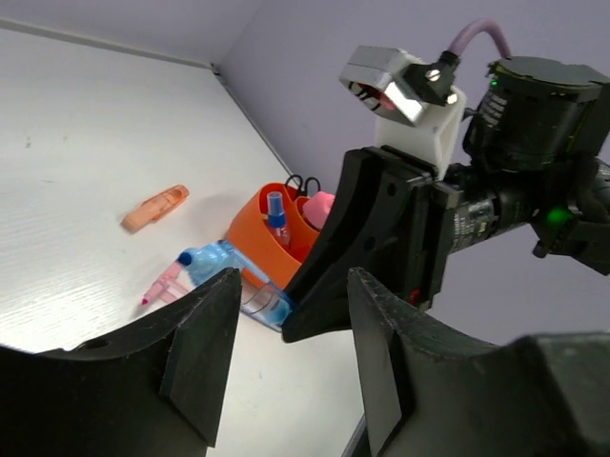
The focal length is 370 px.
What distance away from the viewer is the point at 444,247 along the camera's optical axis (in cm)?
21.9

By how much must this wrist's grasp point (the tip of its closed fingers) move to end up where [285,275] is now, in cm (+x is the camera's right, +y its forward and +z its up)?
(-2.3, 32.8, -3.7)

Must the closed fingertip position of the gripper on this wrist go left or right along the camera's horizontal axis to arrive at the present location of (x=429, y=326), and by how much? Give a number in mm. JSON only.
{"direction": "right", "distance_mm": 34}

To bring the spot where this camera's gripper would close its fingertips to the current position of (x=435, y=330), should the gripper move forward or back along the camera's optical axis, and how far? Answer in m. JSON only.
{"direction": "back", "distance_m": 0.067}

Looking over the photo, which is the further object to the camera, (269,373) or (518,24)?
(518,24)

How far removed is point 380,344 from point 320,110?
75.0 centimetres

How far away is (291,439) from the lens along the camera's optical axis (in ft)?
1.377

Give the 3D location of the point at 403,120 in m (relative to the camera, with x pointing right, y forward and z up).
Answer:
(0.055, 0.212, 0.065)

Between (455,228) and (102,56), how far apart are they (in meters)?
0.611

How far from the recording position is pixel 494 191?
246 mm

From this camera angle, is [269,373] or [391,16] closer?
[269,373]

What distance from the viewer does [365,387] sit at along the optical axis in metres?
0.116

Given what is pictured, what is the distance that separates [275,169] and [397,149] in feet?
1.790

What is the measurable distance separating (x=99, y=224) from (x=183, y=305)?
0.368 metres

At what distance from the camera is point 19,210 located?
0.358m

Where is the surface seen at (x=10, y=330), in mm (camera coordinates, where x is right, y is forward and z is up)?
(-240, 299, -79)

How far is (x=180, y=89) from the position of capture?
68.3cm

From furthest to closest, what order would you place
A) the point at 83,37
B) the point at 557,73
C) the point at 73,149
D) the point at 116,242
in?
the point at 83,37, the point at 73,149, the point at 116,242, the point at 557,73

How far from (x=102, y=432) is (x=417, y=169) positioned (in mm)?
183

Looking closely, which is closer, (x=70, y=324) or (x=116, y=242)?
(x=70, y=324)

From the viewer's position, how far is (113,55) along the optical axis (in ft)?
1.987

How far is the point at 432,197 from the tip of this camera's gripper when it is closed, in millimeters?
99

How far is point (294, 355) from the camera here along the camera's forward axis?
0.498m

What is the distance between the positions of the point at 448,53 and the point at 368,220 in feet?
0.312

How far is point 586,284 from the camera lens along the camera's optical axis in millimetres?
634

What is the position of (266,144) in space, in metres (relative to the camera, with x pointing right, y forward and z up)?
(-0.088, 0.794, 0.191)

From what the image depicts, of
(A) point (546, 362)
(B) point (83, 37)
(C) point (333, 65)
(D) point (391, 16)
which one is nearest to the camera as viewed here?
(A) point (546, 362)
